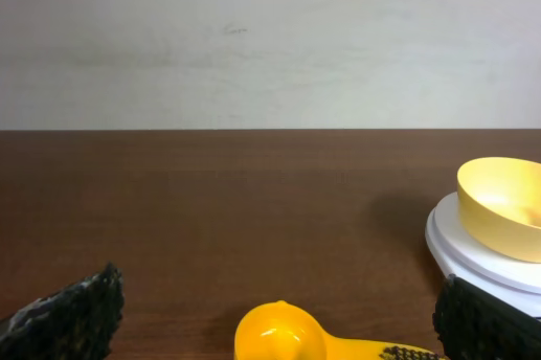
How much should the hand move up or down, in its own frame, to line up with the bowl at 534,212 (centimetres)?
down by 11.4

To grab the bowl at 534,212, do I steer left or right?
right

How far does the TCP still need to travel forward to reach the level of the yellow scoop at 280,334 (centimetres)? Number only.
9.9

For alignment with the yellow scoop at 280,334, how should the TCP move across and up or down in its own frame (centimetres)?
left by 0.3 / down by 14.2

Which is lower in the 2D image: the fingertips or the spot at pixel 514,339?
the spot at pixel 514,339

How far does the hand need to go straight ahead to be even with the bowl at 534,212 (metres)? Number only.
0.217

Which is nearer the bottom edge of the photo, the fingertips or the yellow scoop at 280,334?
the yellow scoop at 280,334

